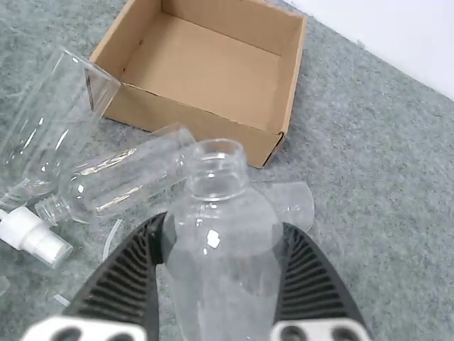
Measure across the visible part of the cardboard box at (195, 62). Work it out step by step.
Real size ≈ 15.5 cm
Edge pixels: (107, 33), (293, 95)
Size in the image = √((293 − 107)² + (95 − 33)²) = 196 px
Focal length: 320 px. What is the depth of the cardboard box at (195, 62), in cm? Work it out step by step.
Depth = focal length × real size ÷ size in the image = 320 × 15.5 ÷ 196 = 25.3 cm
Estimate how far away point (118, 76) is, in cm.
29.1
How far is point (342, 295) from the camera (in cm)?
8.8
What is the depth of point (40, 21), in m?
0.314
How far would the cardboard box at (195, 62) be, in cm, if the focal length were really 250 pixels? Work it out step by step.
Depth = focal length × real size ÷ size in the image = 250 × 15.5 ÷ 196 = 19.8 cm
